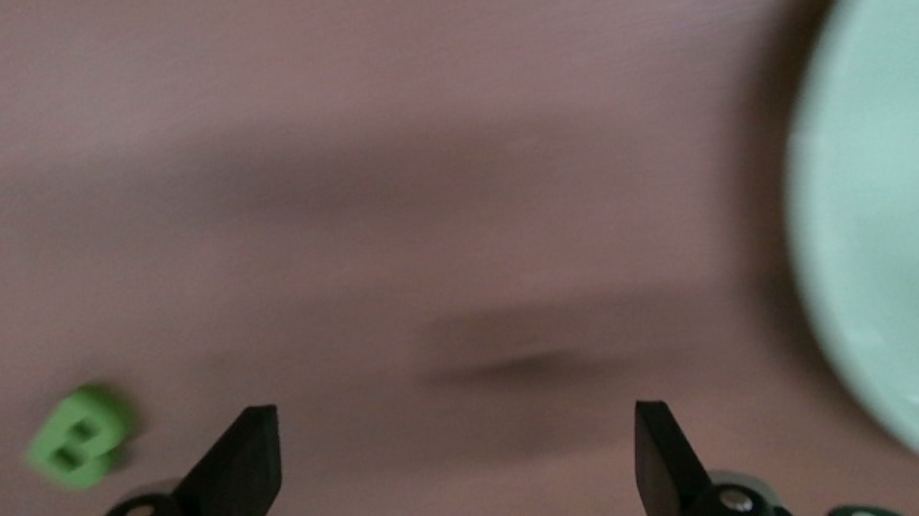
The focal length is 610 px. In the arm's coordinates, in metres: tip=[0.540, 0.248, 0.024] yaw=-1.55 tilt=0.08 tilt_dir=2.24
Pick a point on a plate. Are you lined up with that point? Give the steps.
Plate: at (890, 148)
Going straight down, the gripper lands at: (467, 365)
Offset right in the image ~ 0.123 m
Offset up in the image ~ 0.069 m
Image right, in the arm's axes = (cos(yaw), sin(yaw)) = (cos(-1.55), sin(-1.55)) = (0.021, -1.000)
Image up, in the arm's axes = (-sin(yaw), cos(yaw)) = (1.000, 0.021)
Move = offset right * image right + offset up * image up = 0.123 * (0.021, -1.000) + 0.069 * (1.000, 0.021) = (0.072, -0.122) m
New position = tip + move = (0.540, 0.248) + (0.072, -0.122) = (0.612, 0.126) m
Distance to move = sqrt(0.072**2 + (-0.122)**2) = 0.142 m
Lined up (within 0.02 m)? 0.142 >= 0.02, so no
